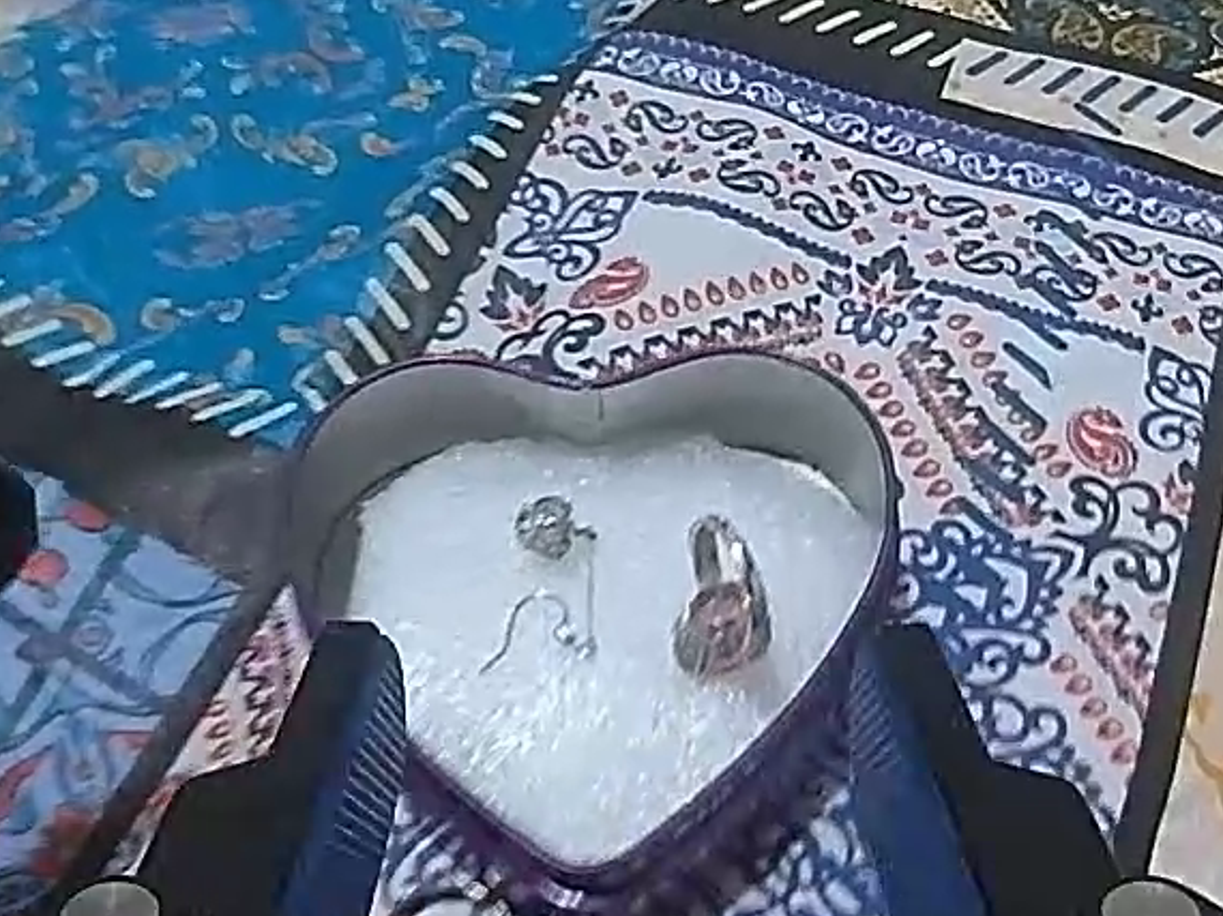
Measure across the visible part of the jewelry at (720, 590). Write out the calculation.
Real size ≈ 2.5 cm
Endpoints: (720, 518), (720, 676)
Size in the image = 676 − 518 = 158 px
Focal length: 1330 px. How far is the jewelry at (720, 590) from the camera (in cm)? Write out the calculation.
Distance = focal length × real size ÷ size in the image = 1330 × 2.5 ÷ 158 = 21.0 cm
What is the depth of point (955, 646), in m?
0.226
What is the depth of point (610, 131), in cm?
31.9
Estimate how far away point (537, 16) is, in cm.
39.2
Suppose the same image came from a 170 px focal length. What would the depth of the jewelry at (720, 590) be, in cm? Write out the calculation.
Distance = focal length × real size ÷ size in the image = 170 × 2.5 ÷ 158 = 2.7 cm
